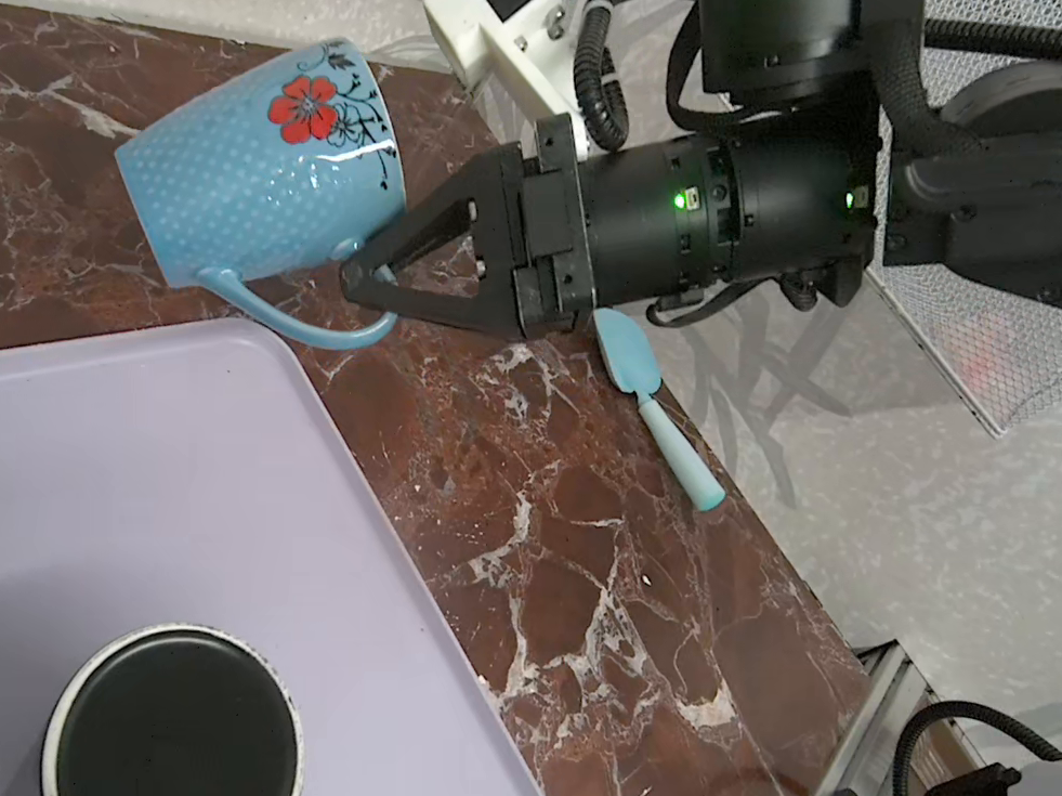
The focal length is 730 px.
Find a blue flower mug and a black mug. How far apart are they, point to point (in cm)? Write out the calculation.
Blue flower mug: at (259, 171), depth ~ 28.0 cm
Black mug: at (172, 767), depth ~ 22.5 cm
Gap across the image ~ 19.2 cm
Depth gap = 28.0 - 22.5 = 5.5 cm
Distance = sqrt(gap across the image**2 + depth gap**2) = sqrt(19.2**2 + 5.5**2) = 20.0 cm
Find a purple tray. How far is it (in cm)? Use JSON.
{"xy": [23, 483], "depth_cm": 33.6}
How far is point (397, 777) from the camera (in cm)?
36.3
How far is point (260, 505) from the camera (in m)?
0.40
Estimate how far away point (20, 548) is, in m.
0.32
